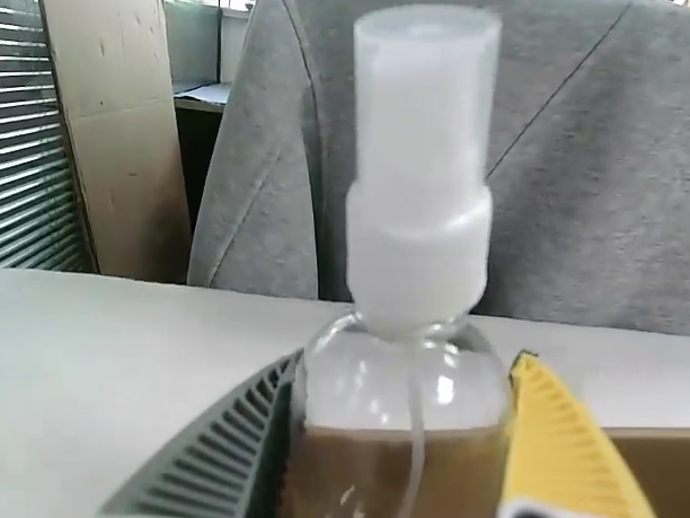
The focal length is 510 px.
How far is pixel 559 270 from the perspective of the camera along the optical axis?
13.39 inches

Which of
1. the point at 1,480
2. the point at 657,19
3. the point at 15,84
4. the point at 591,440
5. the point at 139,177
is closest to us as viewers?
the point at 591,440

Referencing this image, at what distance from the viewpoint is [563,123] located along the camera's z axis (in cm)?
30.1

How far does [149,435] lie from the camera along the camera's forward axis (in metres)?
0.226

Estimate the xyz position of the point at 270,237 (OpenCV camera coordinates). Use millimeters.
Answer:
(-52, -15, 351)

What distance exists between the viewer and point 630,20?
0.275 metres

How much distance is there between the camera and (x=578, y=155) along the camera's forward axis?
30.6cm

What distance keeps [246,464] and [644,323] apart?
0.345 metres

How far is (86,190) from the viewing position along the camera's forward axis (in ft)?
3.400

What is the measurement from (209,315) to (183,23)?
1.561 meters

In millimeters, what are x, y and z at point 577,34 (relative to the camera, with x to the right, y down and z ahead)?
(130, -125, 282)

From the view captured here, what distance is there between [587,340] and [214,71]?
186.5cm

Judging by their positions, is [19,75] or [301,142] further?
[19,75]

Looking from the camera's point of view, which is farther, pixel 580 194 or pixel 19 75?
pixel 19 75

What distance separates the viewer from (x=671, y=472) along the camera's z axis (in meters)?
0.158

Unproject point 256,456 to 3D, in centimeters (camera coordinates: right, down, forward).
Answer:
(-1.5, 3.4, 8.9)

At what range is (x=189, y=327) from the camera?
0.310 metres

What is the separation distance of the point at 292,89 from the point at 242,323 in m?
0.152

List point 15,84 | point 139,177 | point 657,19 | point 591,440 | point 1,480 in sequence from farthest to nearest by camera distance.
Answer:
point 139,177 > point 15,84 > point 657,19 > point 1,480 > point 591,440

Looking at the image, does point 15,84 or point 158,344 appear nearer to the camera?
point 158,344

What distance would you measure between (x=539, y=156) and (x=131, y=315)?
0.270 metres

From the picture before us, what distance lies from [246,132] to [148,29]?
1.075 meters

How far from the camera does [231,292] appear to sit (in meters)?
0.355
